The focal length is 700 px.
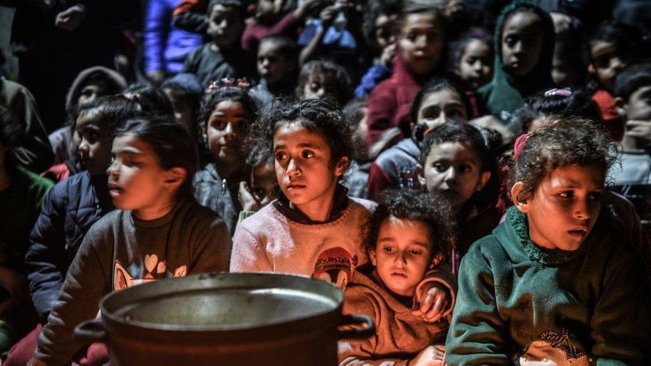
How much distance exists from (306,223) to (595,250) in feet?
3.45

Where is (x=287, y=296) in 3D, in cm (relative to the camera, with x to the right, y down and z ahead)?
(-9, 26, 162)

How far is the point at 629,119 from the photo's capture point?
12.2 feet

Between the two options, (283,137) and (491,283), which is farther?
(283,137)

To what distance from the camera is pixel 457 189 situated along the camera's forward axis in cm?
309

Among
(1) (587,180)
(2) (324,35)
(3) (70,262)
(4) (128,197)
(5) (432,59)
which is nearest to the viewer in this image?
(1) (587,180)

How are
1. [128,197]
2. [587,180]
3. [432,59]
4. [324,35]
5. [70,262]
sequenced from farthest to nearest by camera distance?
[324,35] → [432,59] → [70,262] → [128,197] → [587,180]

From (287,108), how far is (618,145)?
5.15 ft

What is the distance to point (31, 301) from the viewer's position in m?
3.40

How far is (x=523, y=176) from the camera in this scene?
2328mm

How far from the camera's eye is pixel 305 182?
2.67 m

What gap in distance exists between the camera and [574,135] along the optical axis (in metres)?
2.29

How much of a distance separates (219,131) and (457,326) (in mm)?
1794

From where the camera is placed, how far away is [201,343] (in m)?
1.27

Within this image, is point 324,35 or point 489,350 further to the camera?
point 324,35

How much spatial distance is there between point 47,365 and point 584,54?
146 inches

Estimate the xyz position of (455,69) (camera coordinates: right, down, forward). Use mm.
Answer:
(890, -783, 4812)

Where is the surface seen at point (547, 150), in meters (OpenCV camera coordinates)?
(0.72, -0.11, 2.26)

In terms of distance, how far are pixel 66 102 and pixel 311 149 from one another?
275 cm

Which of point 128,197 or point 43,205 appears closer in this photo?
point 128,197

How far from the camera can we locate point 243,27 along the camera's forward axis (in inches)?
218

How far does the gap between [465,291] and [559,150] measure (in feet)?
1.80

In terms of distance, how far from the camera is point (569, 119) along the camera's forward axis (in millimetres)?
2613
